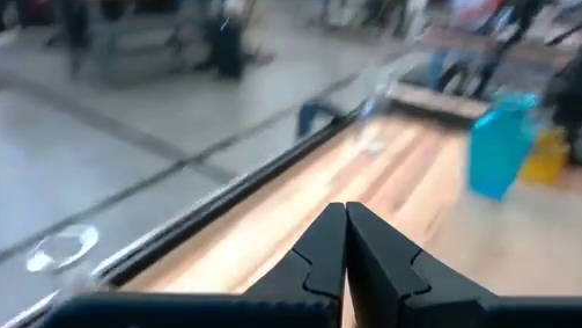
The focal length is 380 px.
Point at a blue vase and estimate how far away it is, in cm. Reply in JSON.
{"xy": [501, 135], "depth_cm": 43.2}
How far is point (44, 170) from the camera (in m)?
2.120
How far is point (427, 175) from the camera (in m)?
0.600
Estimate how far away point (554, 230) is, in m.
0.421
